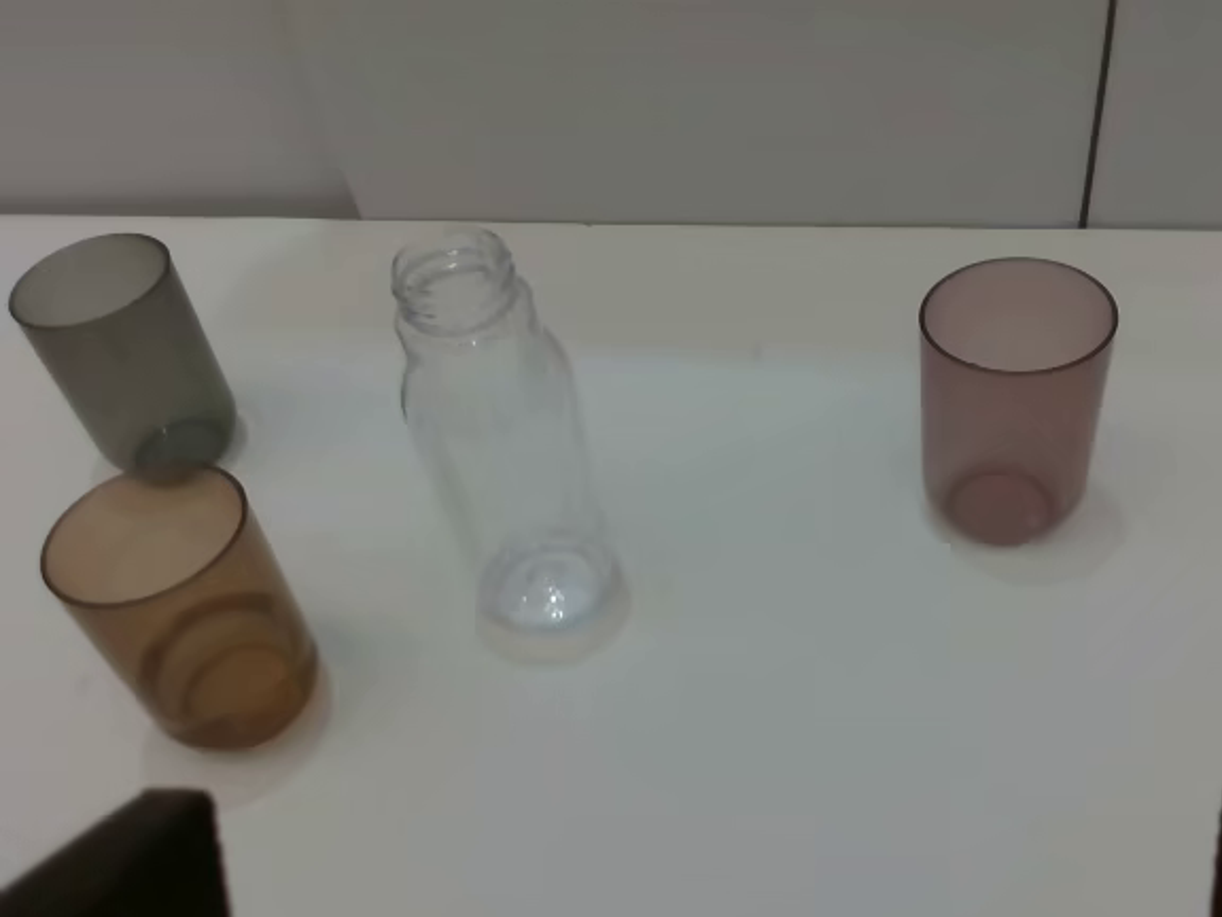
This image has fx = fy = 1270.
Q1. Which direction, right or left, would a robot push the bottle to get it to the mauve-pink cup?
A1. right

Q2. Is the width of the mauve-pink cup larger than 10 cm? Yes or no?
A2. no

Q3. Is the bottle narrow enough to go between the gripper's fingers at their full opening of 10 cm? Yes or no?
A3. yes

